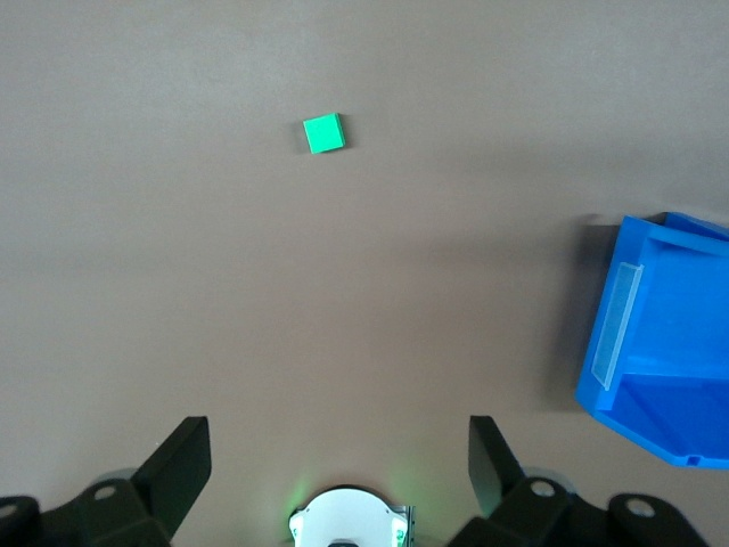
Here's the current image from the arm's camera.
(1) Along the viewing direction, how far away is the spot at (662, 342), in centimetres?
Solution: About 56.8 centimetres.
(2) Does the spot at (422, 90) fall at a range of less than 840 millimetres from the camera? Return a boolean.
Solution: True
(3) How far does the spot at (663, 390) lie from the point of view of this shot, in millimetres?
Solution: About 568 millimetres.
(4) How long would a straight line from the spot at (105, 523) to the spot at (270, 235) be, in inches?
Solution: About 18.0 inches.
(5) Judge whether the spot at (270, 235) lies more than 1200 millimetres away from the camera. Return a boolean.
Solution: False
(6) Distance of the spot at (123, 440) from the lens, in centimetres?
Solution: About 66.0 centimetres.
